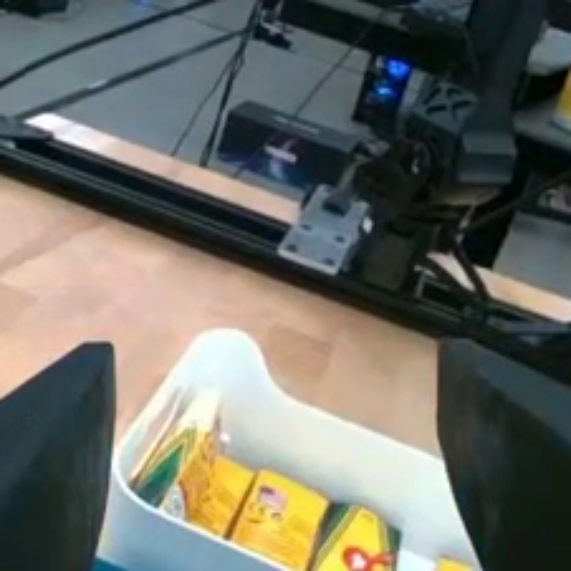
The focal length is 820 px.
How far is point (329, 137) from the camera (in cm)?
334.3
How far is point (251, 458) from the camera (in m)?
0.404
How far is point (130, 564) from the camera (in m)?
0.278
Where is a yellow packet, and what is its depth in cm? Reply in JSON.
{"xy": [352, 567], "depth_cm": 36.0}
